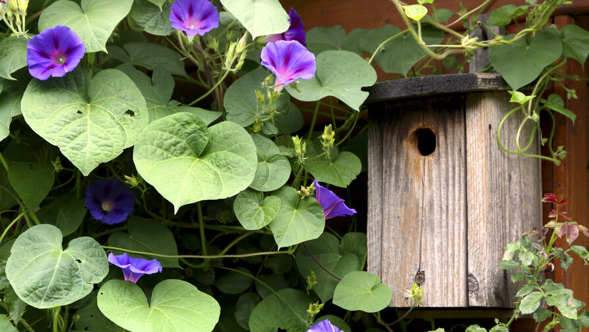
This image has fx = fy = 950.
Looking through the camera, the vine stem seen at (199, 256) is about forty-one inches away.
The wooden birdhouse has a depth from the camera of forty-one inches.
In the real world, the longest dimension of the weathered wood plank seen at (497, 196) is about nine inches.
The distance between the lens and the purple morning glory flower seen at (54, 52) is thirty-nine inches.
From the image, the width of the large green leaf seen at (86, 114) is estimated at five inches.
